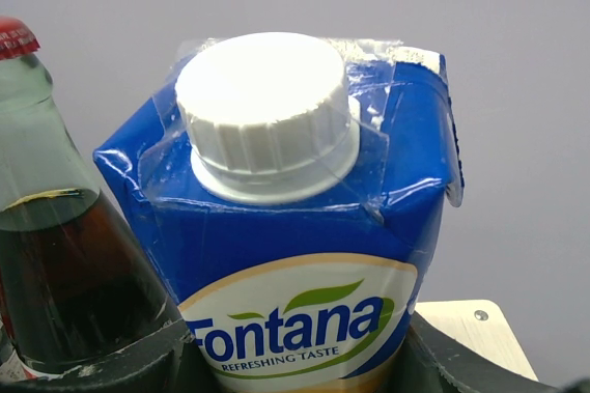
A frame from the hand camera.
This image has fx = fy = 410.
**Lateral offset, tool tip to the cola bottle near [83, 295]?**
Left: 7.1 centimeters.

